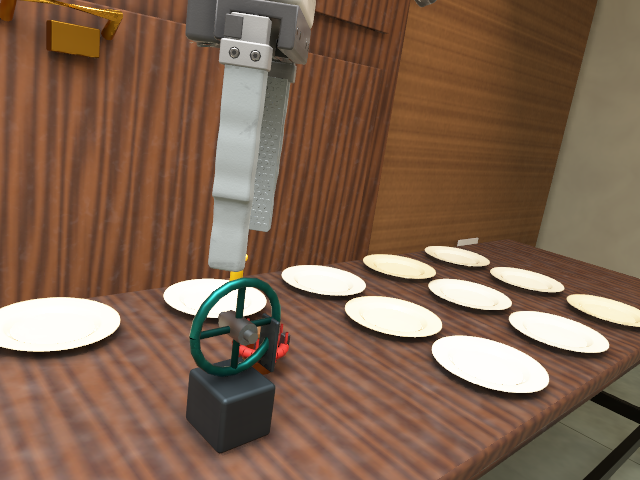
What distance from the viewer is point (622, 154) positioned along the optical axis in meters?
3.712

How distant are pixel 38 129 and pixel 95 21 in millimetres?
351

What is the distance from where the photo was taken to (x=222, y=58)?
0.756 feet

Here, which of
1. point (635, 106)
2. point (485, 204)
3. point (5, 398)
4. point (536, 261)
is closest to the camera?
point (5, 398)

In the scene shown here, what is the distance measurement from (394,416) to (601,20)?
3893mm

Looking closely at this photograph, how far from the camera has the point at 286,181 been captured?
2.123 meters

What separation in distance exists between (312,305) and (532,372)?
57.2cm

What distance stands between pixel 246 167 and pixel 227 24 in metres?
0.063

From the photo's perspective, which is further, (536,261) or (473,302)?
(536,261)

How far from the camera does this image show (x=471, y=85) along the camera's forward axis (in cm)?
292.7

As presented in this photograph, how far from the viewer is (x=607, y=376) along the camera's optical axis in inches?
50.33

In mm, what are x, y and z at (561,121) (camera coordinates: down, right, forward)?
(-870, 1773, 3796)

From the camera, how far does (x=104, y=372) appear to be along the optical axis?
0.958 meters

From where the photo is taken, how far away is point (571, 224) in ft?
13.149

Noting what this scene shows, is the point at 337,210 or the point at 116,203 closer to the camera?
the point at 116,203

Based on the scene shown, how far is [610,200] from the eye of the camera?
3791mm

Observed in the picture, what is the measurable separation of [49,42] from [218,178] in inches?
56.47

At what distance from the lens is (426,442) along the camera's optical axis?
887mm

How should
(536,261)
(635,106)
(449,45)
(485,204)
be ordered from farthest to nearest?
(635,106), (485,204), (449,45), (536,261)

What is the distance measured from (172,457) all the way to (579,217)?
391.4cm

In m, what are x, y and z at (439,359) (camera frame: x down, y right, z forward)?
(0.268, 0.268, 1.160)

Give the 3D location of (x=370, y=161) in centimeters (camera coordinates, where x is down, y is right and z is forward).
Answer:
(-37.5, 24.1, 247.2)
